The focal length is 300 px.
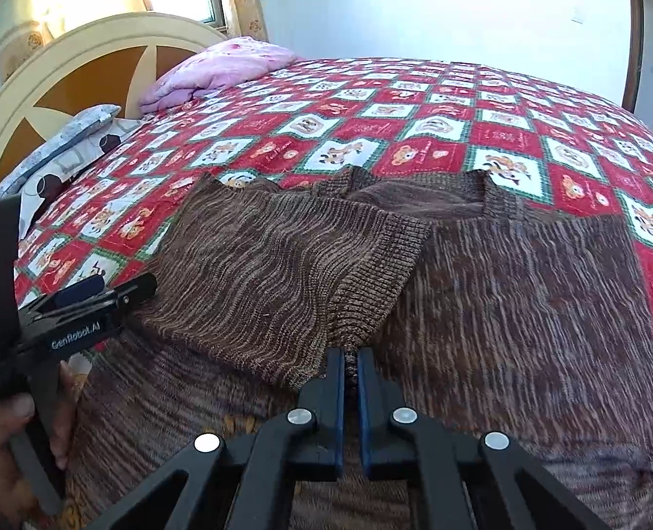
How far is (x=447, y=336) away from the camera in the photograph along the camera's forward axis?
0.13 meters

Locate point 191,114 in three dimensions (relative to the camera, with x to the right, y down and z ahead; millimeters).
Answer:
(-374, -413, 685)

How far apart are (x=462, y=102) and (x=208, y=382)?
1.792ft

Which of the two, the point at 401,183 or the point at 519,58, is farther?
the point at 519,58

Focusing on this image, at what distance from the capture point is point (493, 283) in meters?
0.15

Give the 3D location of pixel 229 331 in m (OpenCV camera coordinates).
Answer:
(-0.054, 0.036, 0.155)

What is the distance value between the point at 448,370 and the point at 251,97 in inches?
30.11

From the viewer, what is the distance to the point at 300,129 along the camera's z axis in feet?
1.34

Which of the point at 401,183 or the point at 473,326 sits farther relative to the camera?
the point at 401,183

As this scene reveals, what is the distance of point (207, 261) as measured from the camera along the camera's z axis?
0.660ft

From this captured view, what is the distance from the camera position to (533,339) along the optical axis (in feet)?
0.40

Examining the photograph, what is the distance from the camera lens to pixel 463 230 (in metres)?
0.18

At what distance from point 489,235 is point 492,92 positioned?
1.774 ft

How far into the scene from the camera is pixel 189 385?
0.14m

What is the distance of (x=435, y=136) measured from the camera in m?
0.32

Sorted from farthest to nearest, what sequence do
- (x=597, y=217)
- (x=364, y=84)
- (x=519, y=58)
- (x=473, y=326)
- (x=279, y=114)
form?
(x=519, y=58)
(x=364, y=84)
(x=279, y=114)
(x=597, y=217)
(x=473, y=326)

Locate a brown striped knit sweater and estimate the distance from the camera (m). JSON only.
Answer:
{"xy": [512, 309], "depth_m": 0.136}

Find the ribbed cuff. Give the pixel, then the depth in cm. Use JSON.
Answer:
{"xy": [377, 279], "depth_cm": 16.0}

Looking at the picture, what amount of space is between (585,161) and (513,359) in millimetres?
336
